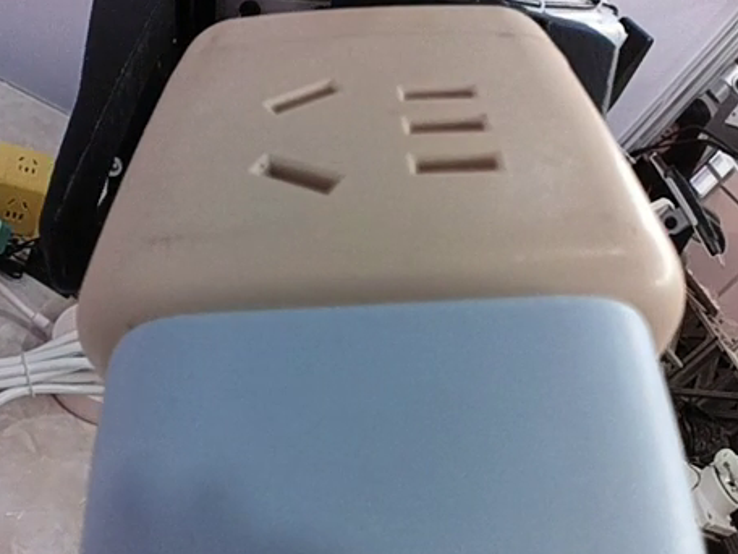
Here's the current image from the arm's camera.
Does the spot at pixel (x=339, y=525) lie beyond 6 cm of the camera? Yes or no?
No
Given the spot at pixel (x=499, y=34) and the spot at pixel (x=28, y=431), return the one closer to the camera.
The spot at pixel (x=499, y=34)
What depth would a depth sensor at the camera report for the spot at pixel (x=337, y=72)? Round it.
7 cm
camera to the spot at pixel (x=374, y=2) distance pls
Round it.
13 cm
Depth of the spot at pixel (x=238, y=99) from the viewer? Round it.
7 cm
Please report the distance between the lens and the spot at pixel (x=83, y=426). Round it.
38 cm
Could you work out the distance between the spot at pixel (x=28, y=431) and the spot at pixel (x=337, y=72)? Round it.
39 cm
